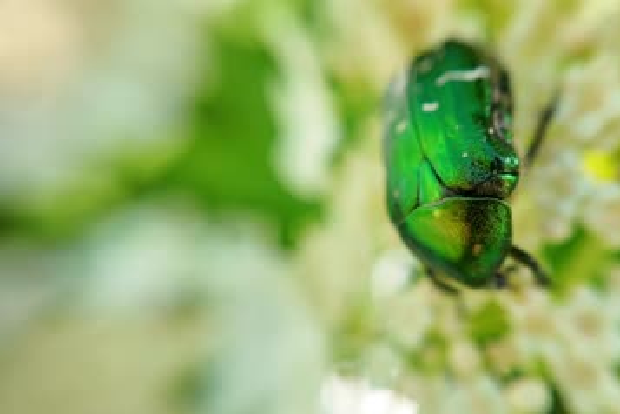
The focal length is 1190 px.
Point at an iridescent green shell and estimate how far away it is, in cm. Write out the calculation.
Pixel: (452, 160)
Edge pixels: (445, 42), (459, 280)
Span in the image = sqrt((459 - 445)**2 + (280 - 42)**2) = 238 px
True span ~ 1.7 cm
Distance from the camera = focal length * true span / span in the image = 1190 * 1.7 / 238 = 8.5 cm
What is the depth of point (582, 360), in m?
0.088
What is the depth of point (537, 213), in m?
0.085
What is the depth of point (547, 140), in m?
0.086
